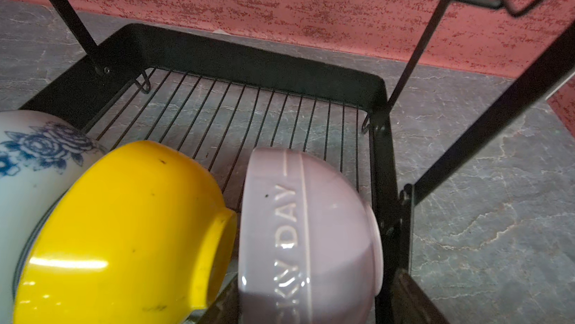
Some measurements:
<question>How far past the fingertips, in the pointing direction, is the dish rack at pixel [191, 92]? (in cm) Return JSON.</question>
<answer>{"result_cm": 23.0}</answer>
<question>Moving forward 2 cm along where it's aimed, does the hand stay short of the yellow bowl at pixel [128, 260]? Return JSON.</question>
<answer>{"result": false}</answer>
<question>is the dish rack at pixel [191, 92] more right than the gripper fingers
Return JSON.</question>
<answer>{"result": false}</answer>
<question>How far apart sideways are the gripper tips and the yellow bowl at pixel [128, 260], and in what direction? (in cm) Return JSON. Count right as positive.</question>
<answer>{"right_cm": -7.7}</answer>
